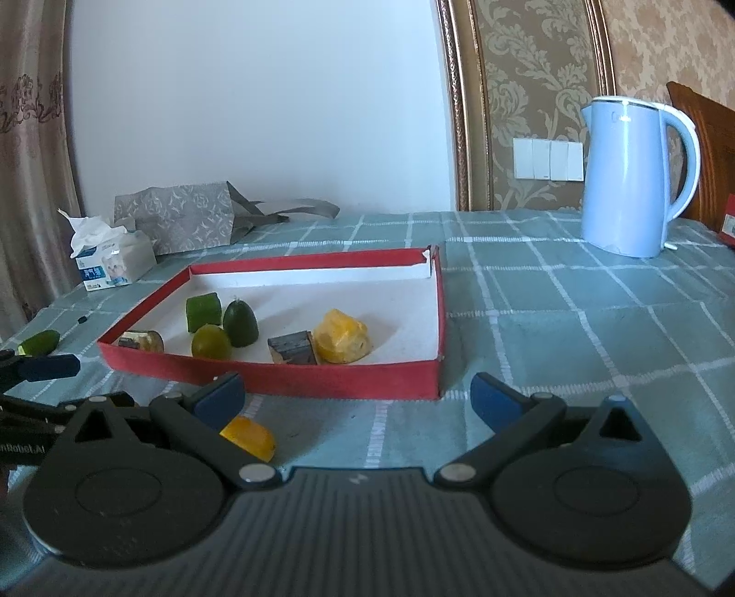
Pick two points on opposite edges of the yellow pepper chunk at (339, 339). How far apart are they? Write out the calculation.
Real size ≈ 4.7 cm
Edges: (316, 327), (367, 354)
Size in pixels = sqrt((367 - 316)^2 + (354 - 327)^2) = 58 px
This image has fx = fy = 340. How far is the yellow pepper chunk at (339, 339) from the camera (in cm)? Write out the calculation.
Depth = focal length * real size / size in pixels = 340 * 4.7 / 58 = 27.6 cm
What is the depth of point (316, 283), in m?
0.396
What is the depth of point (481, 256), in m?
0.426
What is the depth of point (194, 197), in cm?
56.2
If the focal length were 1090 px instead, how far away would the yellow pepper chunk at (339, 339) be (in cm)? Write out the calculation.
Depth = focal length * real size / size in pixels = 1090 * 4.7 / 58 = 88.3 cm
